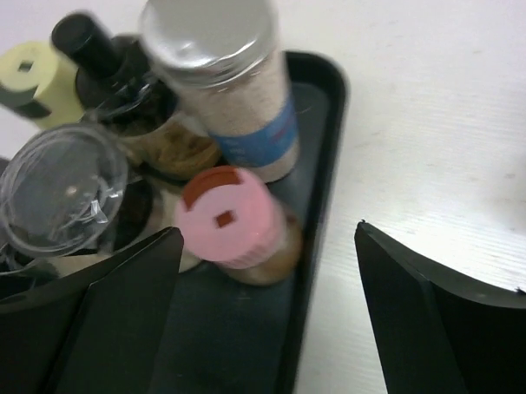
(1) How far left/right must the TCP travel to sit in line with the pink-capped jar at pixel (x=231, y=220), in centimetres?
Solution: Left 1.7 centimetres
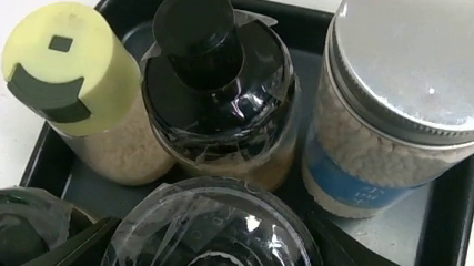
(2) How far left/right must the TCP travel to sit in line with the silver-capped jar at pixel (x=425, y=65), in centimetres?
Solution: Right 5.4 centimetres
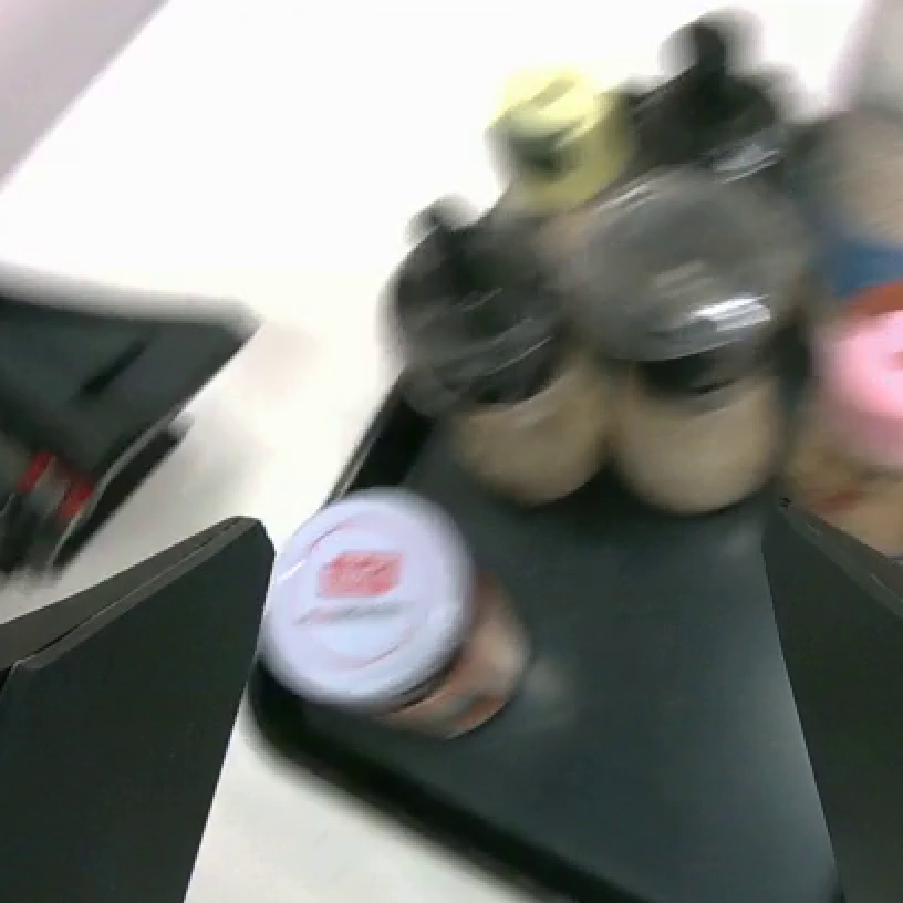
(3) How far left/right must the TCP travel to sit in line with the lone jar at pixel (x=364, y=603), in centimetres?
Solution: Left 4.8 centimetres
